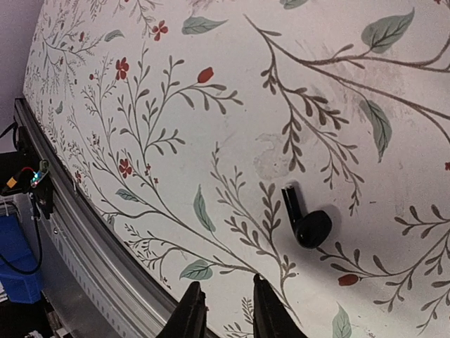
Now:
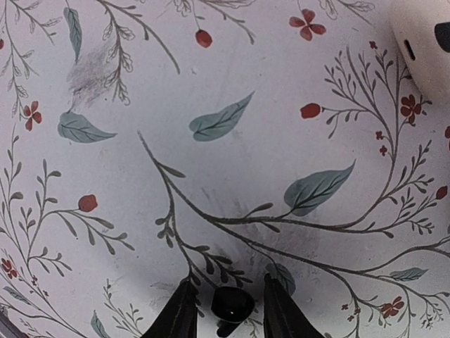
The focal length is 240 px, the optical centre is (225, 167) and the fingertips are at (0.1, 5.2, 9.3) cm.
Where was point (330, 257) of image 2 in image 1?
[418, 95]
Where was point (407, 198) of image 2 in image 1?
out of view
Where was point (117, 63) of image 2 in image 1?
out of view
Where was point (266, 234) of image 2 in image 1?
[353, 71]
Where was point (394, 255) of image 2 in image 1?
out of view
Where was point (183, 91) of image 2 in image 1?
out of view
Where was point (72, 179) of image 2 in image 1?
[193, 62]
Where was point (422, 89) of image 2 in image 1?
out of view
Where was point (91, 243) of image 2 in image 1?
[206, 109]
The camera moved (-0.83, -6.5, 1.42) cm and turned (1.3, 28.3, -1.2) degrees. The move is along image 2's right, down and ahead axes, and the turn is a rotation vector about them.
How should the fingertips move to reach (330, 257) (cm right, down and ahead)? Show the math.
Match in image 1: (418, 95)
Lens distortion: too large to triangulate
Estimated depth: about 9.1 cm
Right of the camera: about 4.4 cm
Down from the camera: about 3.8 cm
Offset = (right, down, depth) - fingertips = (4.4, 3.8, 9.1) - (0.1, 5.2, 9.3) = (4.3, -1.4, -0.2) cm
Would closing now pinch that exact spot? maybe
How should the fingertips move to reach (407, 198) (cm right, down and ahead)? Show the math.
Match in image 1: out of view, so can't triangulate
Estimated depth: about 8.7 cm
Right of the camera: about 8.2 cm
Down from the camera: about 1.4 cm
Offset = (right, down, depth) - fingertips = (8.2, 1.4, 8.7) - (0.1, 5.2, 9.3) = (8.1, -3.8, -0.6) cm
Would closing now pinch that exact spot? no
